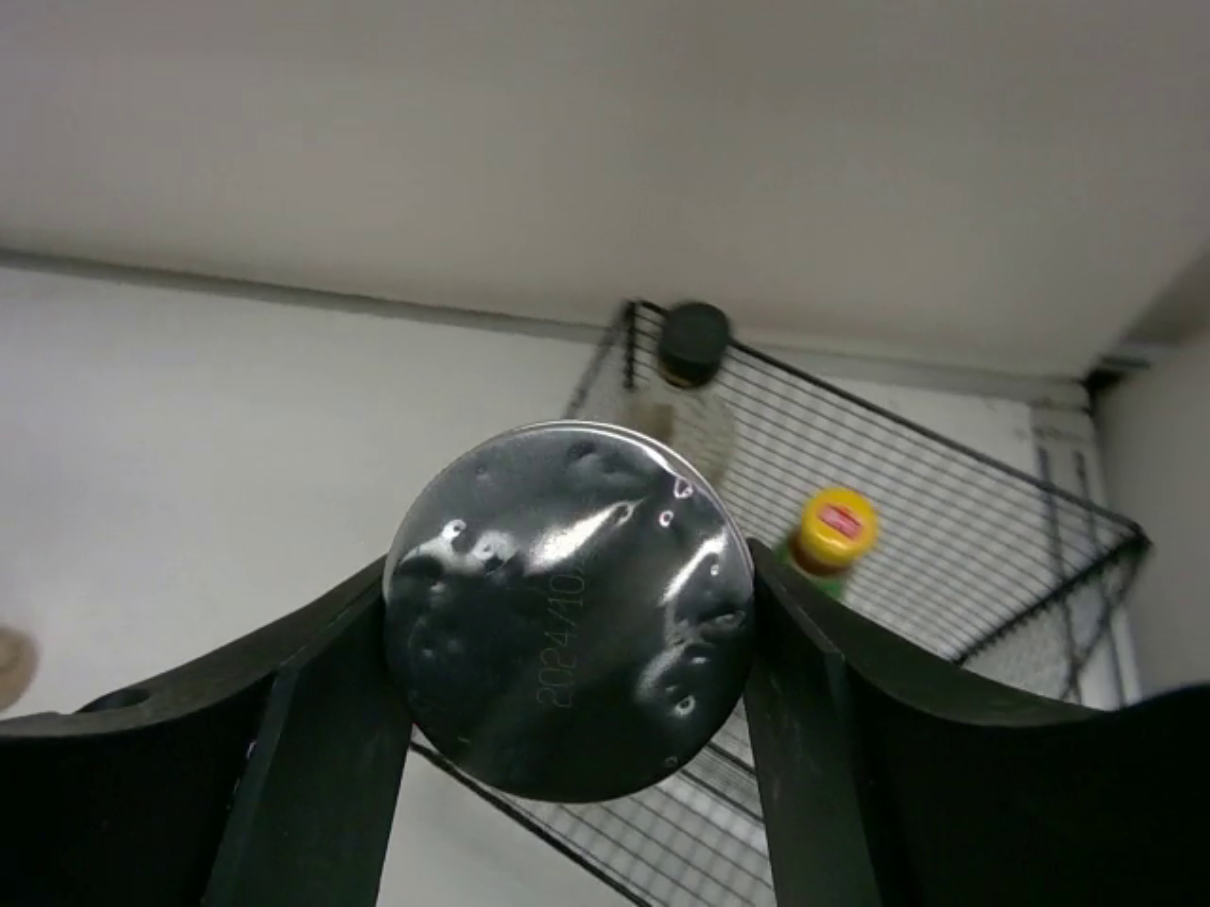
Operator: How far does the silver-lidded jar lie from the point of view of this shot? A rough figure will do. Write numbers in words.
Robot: eleven centimetres
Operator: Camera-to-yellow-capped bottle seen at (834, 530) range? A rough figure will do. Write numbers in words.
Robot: thirty-two centimetres
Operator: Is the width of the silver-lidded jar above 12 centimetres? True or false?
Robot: false
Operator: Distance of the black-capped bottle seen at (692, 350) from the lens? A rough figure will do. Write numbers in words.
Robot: twenty-nine centimetres
